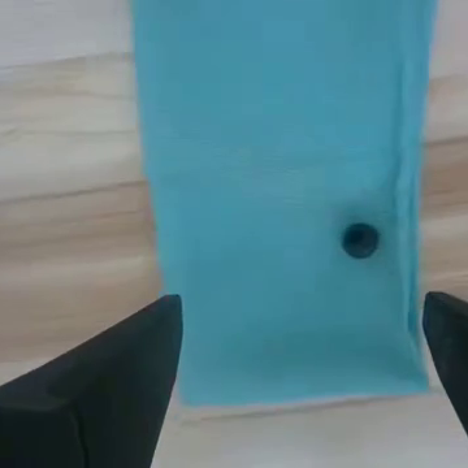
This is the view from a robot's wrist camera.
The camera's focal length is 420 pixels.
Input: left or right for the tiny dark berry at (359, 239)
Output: right
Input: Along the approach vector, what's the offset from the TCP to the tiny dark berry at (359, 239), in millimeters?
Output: 74
